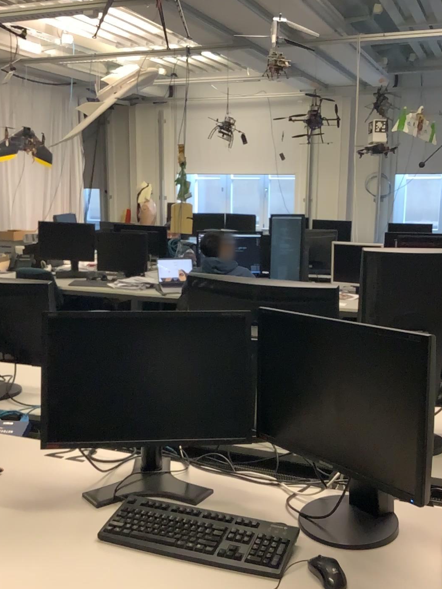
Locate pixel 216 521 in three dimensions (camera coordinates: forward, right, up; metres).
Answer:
(1.62, -0.01, -0.55)

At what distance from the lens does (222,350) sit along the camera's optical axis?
1.81 meters

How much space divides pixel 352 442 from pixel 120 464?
0.79 meters

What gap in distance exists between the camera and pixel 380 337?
1479mm

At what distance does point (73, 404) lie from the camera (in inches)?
70.5

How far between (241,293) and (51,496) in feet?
2.93

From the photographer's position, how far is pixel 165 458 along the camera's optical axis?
2.09 metres

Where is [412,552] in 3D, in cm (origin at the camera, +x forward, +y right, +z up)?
(152, 43, -59)

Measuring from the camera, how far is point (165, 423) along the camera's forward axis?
1787 millimetres

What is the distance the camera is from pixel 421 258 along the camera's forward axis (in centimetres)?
211

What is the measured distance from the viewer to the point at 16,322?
266 cm

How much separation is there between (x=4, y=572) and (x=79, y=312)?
0.67 meters

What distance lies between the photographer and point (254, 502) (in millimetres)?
1777

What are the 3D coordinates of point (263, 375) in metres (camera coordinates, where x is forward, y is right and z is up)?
(1.80, 0.11, -0.22)

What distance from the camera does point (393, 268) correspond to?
214 centimetres

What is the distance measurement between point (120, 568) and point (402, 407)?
70 centimetres
